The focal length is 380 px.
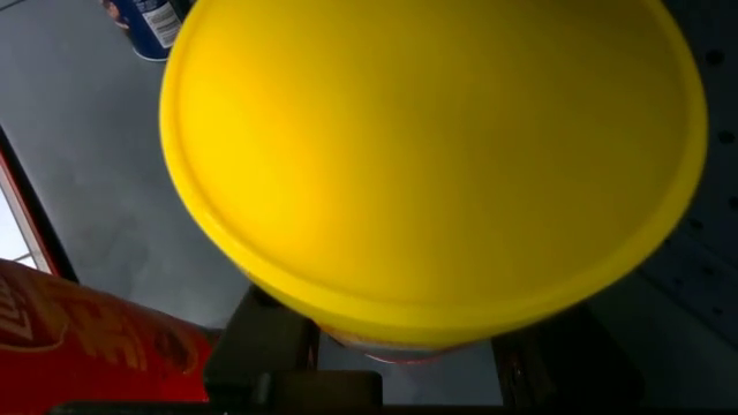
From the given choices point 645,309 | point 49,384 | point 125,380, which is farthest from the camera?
point 645,309

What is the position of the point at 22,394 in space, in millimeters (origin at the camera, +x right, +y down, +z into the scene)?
(-81, 43, 90)

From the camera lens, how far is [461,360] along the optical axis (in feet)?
0.731

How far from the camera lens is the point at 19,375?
0.297 feet

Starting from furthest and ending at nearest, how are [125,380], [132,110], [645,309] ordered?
[132,110], [645,309], [125,380]

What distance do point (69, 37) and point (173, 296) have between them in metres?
0.309

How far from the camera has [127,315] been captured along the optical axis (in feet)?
0.466

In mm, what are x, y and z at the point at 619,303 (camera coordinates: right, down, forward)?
(155, 58, 235)

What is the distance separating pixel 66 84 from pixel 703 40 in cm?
45.1

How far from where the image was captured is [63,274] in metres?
0.261

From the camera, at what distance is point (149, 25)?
0.306m

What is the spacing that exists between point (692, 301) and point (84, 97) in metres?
0.482

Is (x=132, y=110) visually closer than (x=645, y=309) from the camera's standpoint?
No

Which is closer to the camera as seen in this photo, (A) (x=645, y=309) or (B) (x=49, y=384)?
(B) (x=49, y=384)

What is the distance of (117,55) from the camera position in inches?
14.16

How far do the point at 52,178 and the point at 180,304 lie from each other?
6.27 inches

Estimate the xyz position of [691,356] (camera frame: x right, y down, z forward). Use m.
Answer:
(0.186, 0.085, 0.221)

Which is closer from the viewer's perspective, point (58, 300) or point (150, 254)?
point (58, 300)

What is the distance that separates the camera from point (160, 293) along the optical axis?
0.250 m

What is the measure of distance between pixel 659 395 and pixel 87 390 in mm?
269

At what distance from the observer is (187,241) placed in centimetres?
26.7

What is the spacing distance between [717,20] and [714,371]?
0.626 feet

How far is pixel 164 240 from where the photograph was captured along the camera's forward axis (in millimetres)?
268
